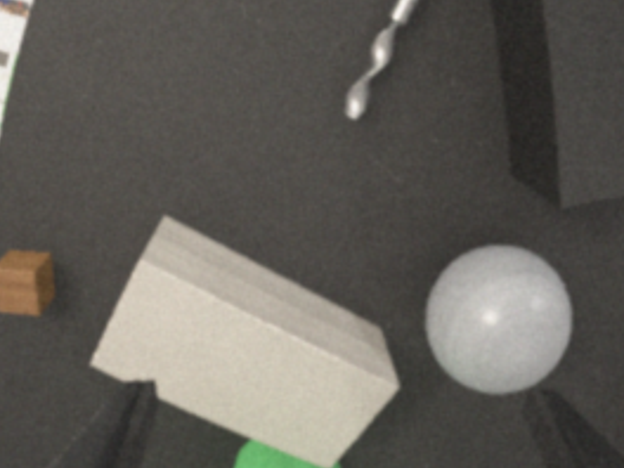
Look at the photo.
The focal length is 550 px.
Estimate the camera's range to the spot at (554,447). Measure in meters. Roughly is fine. Reply in plain English.
About 0.08 m.
Camera distance of the spot at (353,169)? Measure in meters. Roughly is fine. Reply in plain English.
The camera is 0.21 m from the spot at (353,169).
What's farther from the viewpoint: the spot at (436,119) or the ball seen at (497,320)? Reply in plain English.
Farther: the spot at (436,119)
Compare the spot at (169,294) with the spot at (164,169): which one is closer to the camera? Reply in plain English.
Closer: the spot at (169,294)
Can you tell how far the block seen at (247,348) is from the camera? Measure in meters. Roughly is fine. Reply in plain English.
That's 0.18 m.
